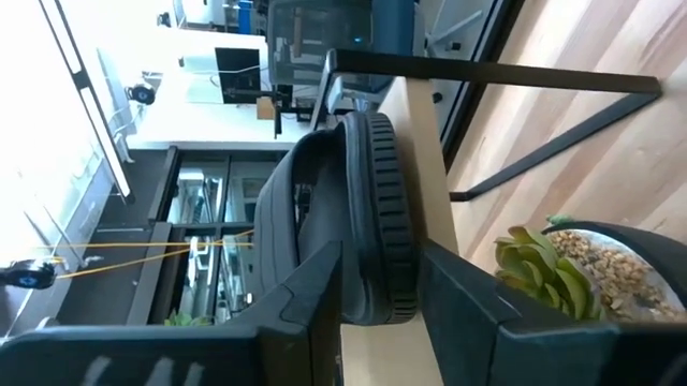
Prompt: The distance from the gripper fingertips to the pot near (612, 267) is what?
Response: 0.113 m.

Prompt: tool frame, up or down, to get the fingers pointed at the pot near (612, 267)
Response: Down.

